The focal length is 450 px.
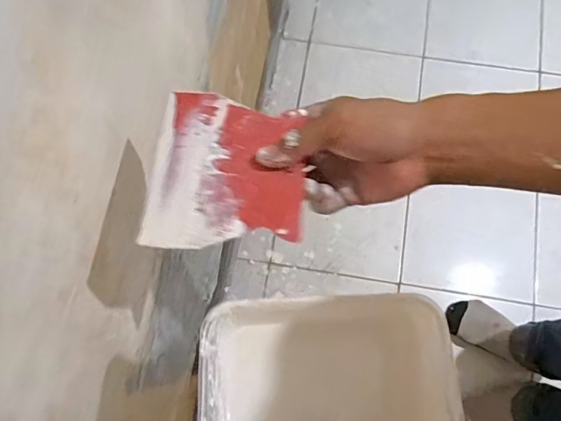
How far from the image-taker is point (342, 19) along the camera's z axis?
1.220 m

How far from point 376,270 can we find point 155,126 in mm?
687

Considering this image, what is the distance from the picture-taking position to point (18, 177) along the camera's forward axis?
266mm

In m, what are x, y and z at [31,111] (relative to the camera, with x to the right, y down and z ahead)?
(-0.147, -0.058, 0.269)

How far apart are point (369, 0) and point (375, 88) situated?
249 millimetres

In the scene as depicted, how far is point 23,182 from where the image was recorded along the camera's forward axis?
27.1cm

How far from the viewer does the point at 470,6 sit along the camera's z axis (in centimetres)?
125.1

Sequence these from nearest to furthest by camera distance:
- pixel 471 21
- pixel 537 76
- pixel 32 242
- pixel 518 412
pixel 32 242, pixel 518 412, pixel 537 76, pixel 471 21

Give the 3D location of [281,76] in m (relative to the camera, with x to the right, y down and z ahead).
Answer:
(0.003, -0.353, 1.194)

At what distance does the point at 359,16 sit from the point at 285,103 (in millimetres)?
319

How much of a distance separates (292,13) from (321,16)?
0.266 feet

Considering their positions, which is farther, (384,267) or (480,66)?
(480,66)

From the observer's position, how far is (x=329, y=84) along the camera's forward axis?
3.926ft

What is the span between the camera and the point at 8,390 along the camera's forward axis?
0.293 metres

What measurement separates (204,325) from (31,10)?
8.47 inches

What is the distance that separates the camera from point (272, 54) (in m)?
1.177

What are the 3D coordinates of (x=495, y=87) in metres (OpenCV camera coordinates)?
(0.546, -0.312, 1.136)

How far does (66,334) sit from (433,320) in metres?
0.284

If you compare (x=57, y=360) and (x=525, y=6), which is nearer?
(x=57, y=360)

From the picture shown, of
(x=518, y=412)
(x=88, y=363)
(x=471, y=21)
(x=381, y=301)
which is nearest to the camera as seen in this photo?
(x=381, y=301)

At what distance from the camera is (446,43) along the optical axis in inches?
51.53

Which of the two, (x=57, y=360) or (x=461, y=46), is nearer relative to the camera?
(x=57, y=360)

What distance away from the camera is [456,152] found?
30.4 cm
